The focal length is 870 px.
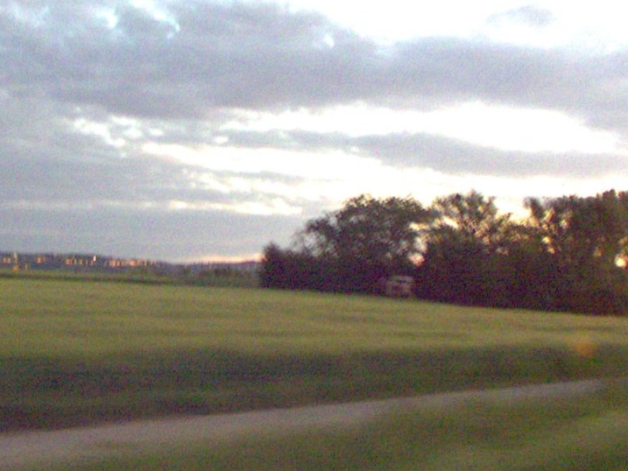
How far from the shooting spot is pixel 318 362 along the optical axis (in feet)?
60.3

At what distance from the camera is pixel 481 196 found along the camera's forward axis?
78.7m

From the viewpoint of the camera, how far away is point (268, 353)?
17789mm

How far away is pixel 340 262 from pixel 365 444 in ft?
225

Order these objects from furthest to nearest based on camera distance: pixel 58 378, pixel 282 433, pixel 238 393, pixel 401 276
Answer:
pixel 401 276 → pixel 238 393 → pixel 58 378 → pixel 282 433

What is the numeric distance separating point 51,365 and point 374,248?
208ft

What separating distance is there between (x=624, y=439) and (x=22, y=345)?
10487mm

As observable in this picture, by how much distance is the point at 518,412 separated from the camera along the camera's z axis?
44.8 feet

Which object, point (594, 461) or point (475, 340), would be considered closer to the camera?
point (594, 461)

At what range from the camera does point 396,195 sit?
259 feet

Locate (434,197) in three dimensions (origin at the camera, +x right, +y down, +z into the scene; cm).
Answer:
(1080, -325, 8164)

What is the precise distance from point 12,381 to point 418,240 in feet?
214

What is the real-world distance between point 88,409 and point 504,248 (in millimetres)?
70511

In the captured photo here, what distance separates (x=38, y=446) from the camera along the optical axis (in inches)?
428

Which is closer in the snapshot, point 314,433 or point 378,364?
point 314,433

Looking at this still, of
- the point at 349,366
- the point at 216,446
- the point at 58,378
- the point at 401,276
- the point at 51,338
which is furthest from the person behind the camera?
the point at 401,276

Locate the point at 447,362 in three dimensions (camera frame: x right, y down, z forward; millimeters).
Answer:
(3060, 2868, 20687)

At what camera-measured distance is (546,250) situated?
7584cm

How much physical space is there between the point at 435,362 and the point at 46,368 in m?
10.2

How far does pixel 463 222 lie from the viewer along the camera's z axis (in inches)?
3081

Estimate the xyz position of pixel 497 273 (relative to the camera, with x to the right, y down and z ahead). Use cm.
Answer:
(1482, 311, 7345)

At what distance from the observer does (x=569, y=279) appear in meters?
74.4

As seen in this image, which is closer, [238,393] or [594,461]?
[594,461]
